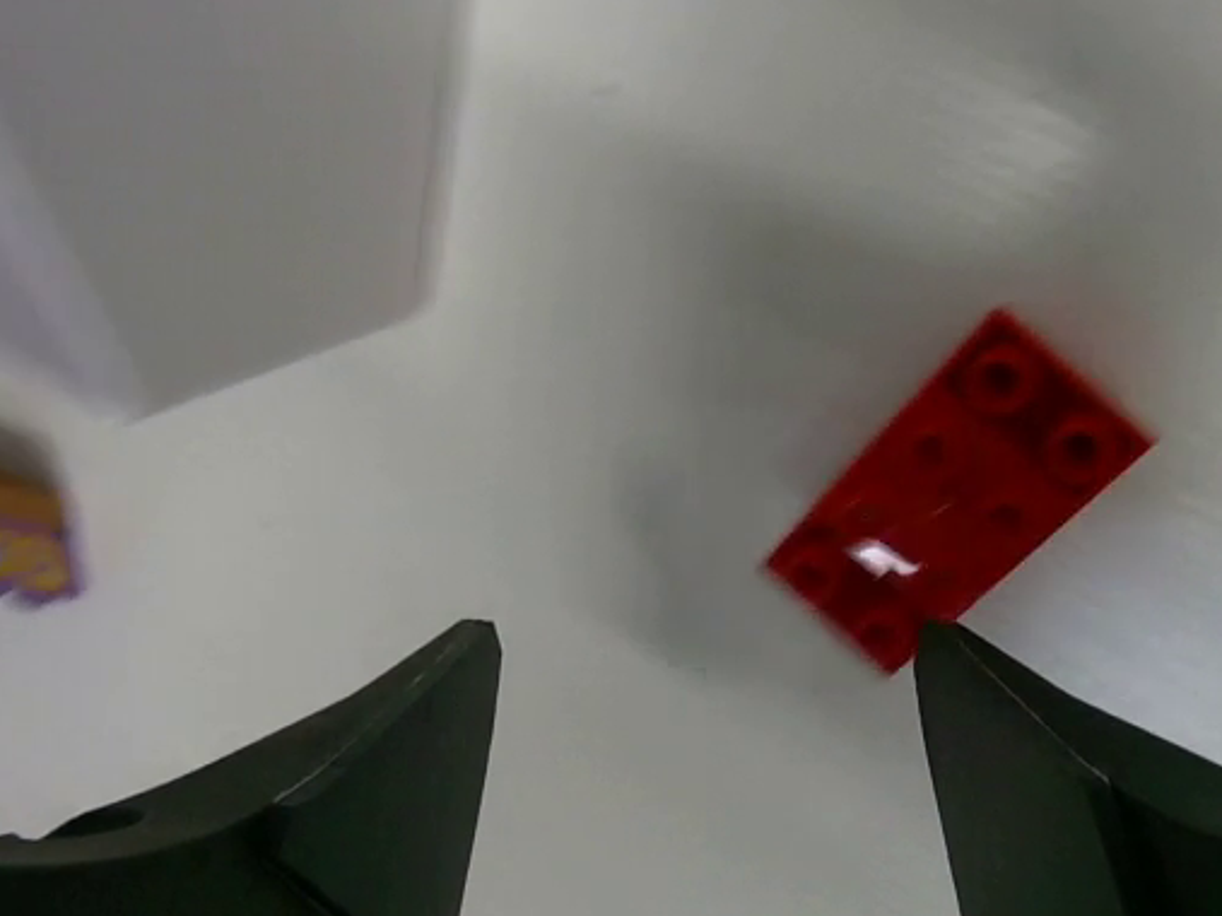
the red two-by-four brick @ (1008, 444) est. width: 3.1 centimetres.
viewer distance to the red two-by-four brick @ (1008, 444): 15.0 centimetres.
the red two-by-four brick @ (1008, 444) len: 6.0 centimetres.
